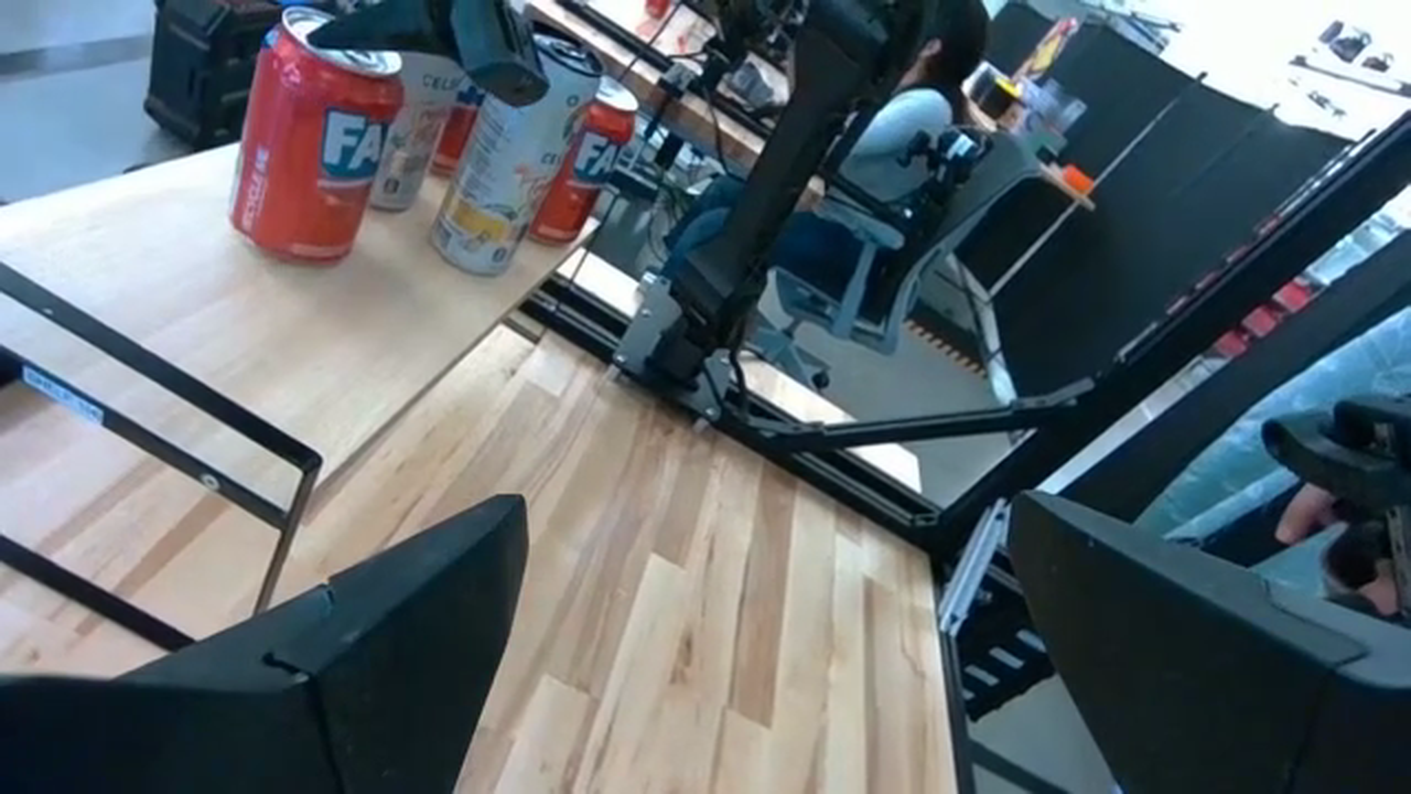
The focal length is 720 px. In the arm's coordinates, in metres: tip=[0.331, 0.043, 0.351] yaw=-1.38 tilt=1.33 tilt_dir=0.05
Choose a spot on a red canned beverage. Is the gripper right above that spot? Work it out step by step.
Red canned beverage: pixel (325, 95)
Spot straight below the gripper: below the picture
Gap right in the picture ≈ -0.175 m
Gap up in the picture ≈ 0.293 m
Picture right, in the arm's axes = (cos(yaw), sin(yaw)) = (cos(-1.38), sin(-1.38)) = (0.190, -0.982)
Picture up, in the arm's axes = (-sin(yaw), cos(yaw)) = (0.982, 0.190)
Move = gap right * picture right + gap up * picture up = -0.175 * (0.190, -0.982) + 0.293 * (0.982, 0.190) = (0.254, 0.228) m
Target = tip + move = (0.331, 0.043) + (0.254, 0.228) = (0.585, 0.271) m
Length of the move = sqrt(0.254^2 + 0.228^2) = 0.341 m
Lined up (within 0.02 m)? 0.341 >= 0.02, so no
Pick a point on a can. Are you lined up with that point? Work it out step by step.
Can: pixel (521, 135)
Spot straight below the gripper: below the picture
Gap right in the picture ≈ -0.088 m
Gap up in the picture ≈ 0.355 m
Picture right, in the arm's axes = (cos(yaw), sin(yaw)) = (cos(-1.38), sin(-1.38)) = (0.190, -0.982)
Picture up, in the arm's axes = (-sin(yaw), cos(yaw)) = (0.982, 0.190)
Move = gap right * picture right + gap up * picture up = -0.088 * (0.190, -0.982) + 0.355 * (0.982, 0.190) = (0.332, 0.154) m
Target = tip + move = (0.331, 0.043) + (0.332, 0.154) = (0.663, 0.197) m
Length of the move = sqrt(0.332^2 + 0.154^2) = 0.366 m
Lined up (within 0.02 m)? 0.366 >= 0.02, so no
